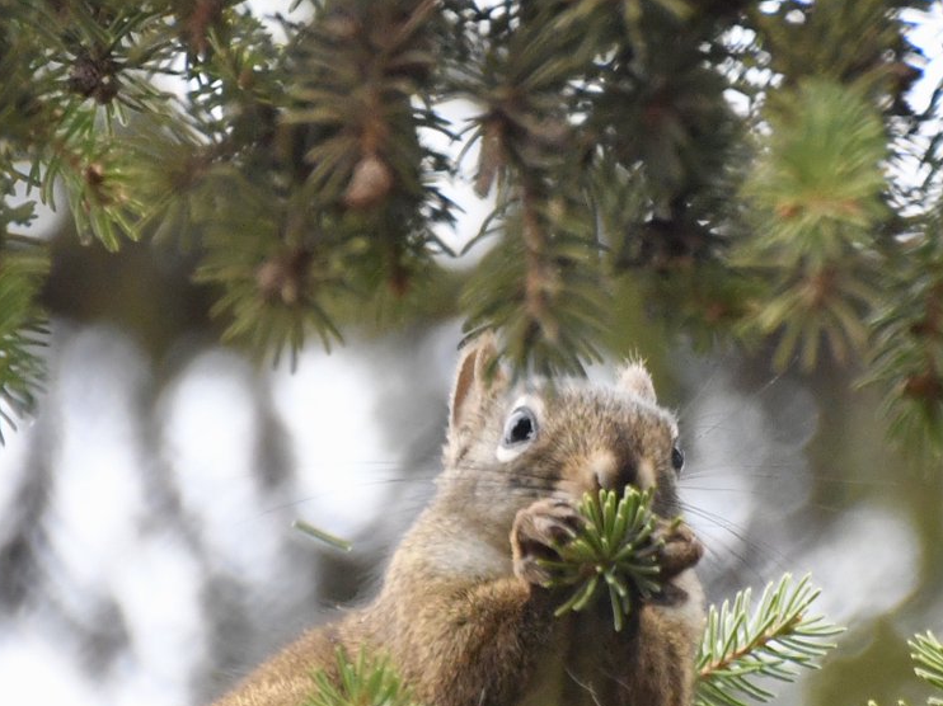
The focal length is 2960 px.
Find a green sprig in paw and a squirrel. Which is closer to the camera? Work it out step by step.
Green sprig in paw: at (610, 554), depth ≈ 48.1 cm
Squirrel: at (508, 596), depth ≈ 63.4 cm
Comparison: 48.1 < 63.4
Answer: green sprig in paw
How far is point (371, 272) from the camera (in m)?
0.403
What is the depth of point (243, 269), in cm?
39.2
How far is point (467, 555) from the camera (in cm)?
67.5
